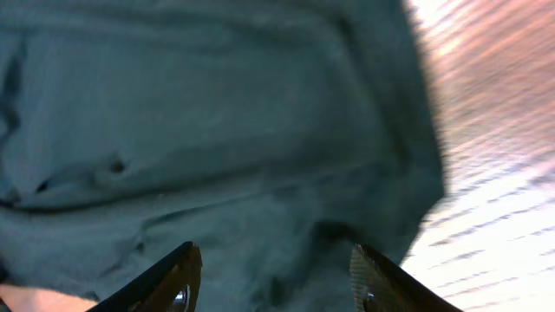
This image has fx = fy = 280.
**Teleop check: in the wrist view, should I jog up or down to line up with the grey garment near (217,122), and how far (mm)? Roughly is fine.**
up by 14mm

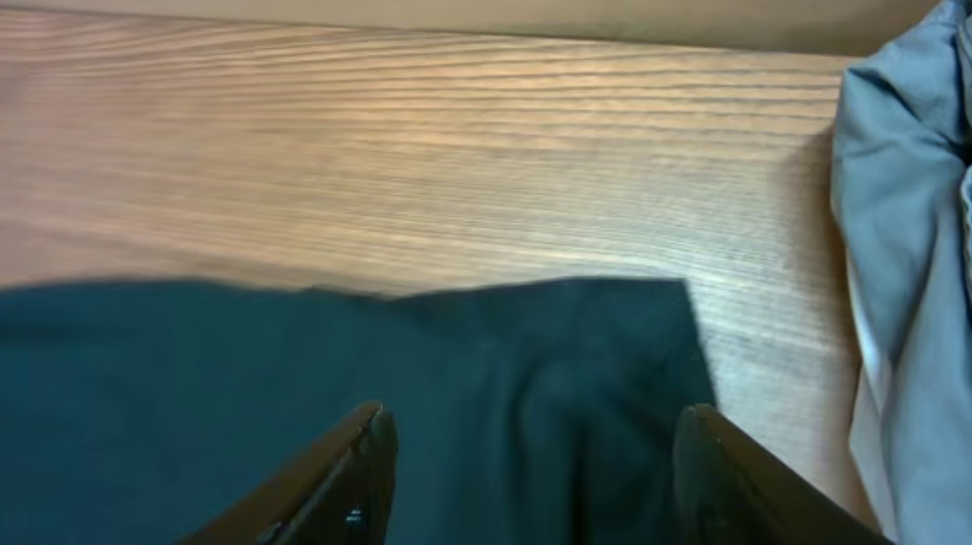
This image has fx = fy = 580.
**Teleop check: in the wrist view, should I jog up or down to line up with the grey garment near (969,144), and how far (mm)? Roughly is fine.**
up by 15mm

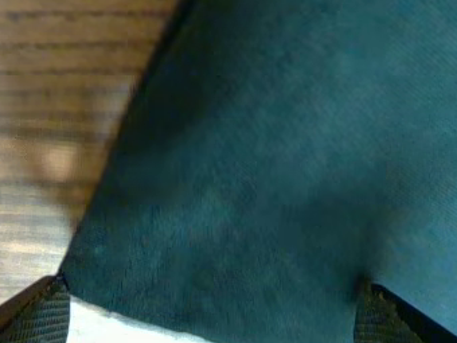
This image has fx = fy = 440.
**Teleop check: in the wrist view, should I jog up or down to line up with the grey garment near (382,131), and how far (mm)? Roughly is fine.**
up by 35mm

